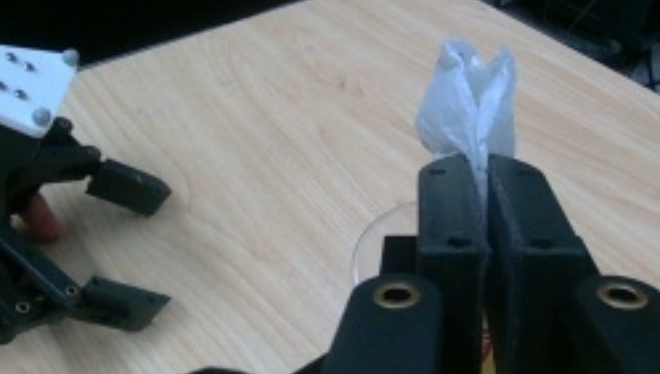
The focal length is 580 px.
Q1. distance camera the point at (613, 25)
Measure in mm. Just the number.
A1. 1493

Q2. Compute the depth of the point at (412, 189) in camera coordinates. Measure in mm. Just the number.
A2. 377

Q3. Which object, the point at (83, 335) or the point at (91, 232), has more distance to the camera?
A3. point at (91, 232)

Q4. Could you tell me how far apart the point at (83, 335) and the point at (648, 59) really are? Measure in mm. Just the number.
A4. 1706

Q5. How do the point at (579, 3) and the point at (282, 340) compare, which is closer to the camera?
A5. point at (282, 340)

Q6. How far would I have to move to get from the point at (613, 25) to the point at (579, 3) in a straight line? Measure in mm. Just the number.
A6. 115

Q7. Tell me the distance from the viewpoint to the point at (648, 59). Measure in mm. Just the number.
A7. 1572

